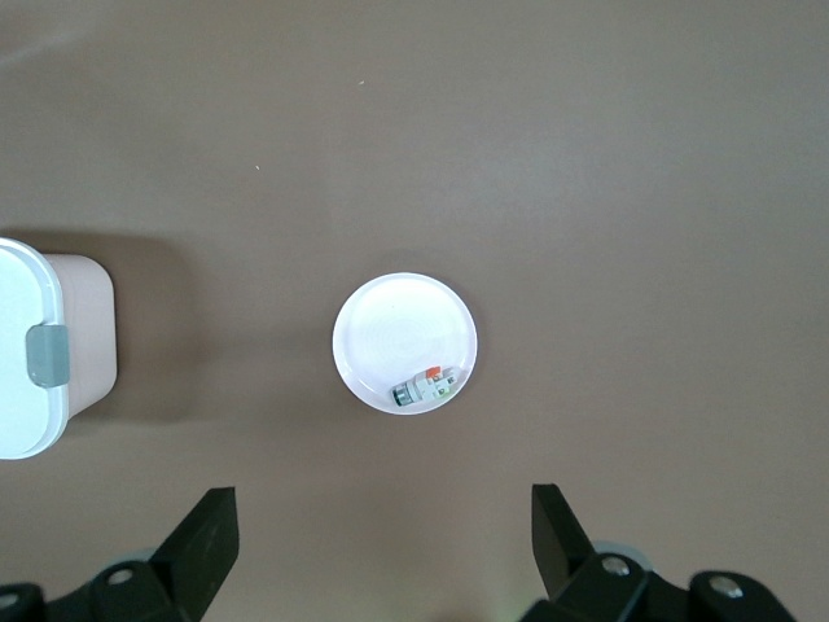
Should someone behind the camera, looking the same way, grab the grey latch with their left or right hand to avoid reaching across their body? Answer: left
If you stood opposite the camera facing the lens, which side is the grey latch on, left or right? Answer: right
